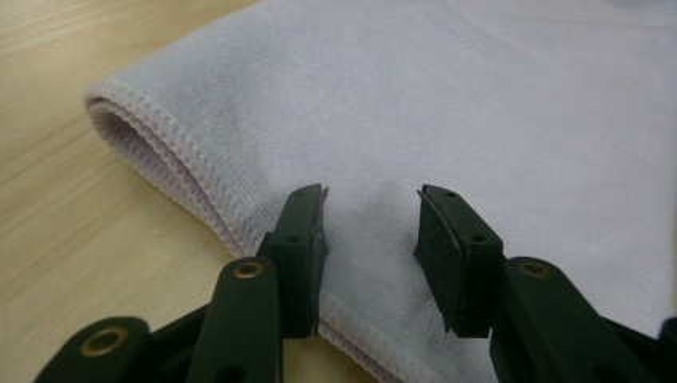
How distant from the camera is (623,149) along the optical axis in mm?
183

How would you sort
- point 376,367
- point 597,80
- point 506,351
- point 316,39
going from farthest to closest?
point 597,80 → point 316,39 → point 376,367 → point 506,351

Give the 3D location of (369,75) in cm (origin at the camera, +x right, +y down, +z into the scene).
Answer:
(1.4, -5.4, 16.0)

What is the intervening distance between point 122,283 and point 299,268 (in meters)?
0.062

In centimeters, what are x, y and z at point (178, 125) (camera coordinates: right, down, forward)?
(-4.1, -1.7, 8.8)

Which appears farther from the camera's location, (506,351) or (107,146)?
(107,146)

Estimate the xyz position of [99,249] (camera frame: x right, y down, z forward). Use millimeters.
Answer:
(-71, 17, 102)

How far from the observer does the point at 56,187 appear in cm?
10.7

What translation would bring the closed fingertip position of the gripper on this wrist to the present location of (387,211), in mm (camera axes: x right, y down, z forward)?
(5, -1, -6)

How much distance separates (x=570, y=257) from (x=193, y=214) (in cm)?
13.5

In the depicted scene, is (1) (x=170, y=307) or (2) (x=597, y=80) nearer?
(1) (x=170, y=307)

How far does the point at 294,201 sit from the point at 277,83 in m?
0.058

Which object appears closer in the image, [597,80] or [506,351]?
[506,351]

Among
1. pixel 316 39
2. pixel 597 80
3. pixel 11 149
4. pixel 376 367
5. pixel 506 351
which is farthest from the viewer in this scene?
pixel 597 80

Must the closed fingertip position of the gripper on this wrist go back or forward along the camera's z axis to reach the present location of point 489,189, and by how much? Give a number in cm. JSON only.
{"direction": "forward", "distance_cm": 2.6}

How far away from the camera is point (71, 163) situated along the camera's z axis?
11.1 cm

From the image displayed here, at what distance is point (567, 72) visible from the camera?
21.1cm

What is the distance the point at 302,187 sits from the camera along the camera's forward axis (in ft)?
0.316

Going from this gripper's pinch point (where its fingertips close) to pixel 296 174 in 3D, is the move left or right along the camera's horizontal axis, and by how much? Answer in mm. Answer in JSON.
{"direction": "left", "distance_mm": 23}

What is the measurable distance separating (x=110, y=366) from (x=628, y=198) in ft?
0.678

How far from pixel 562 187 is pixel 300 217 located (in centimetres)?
13.4

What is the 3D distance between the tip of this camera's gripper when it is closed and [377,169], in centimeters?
1.8

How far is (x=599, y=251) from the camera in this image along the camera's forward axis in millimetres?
135

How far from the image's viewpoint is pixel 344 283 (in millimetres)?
93

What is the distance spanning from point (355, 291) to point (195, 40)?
0.109 m

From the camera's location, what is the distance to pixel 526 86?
0.192m

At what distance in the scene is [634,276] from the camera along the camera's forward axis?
0.429 feet
